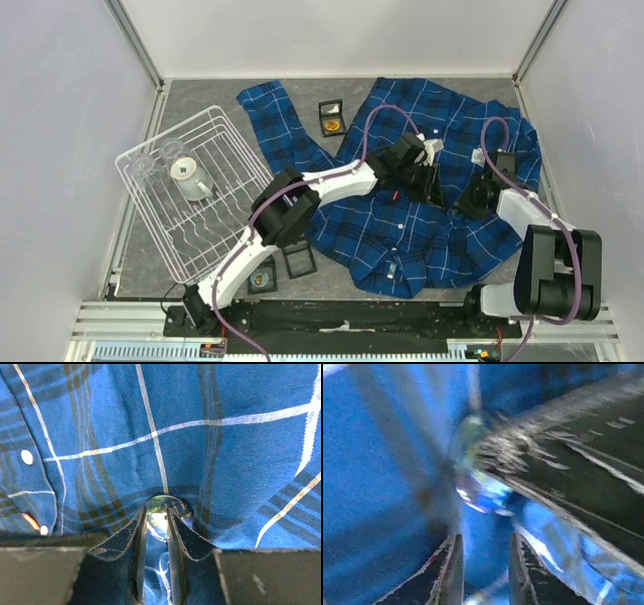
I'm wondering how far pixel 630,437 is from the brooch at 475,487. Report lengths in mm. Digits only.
55
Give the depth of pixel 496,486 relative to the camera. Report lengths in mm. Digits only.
158
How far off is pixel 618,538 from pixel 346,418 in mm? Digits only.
89
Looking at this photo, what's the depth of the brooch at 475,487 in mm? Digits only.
154
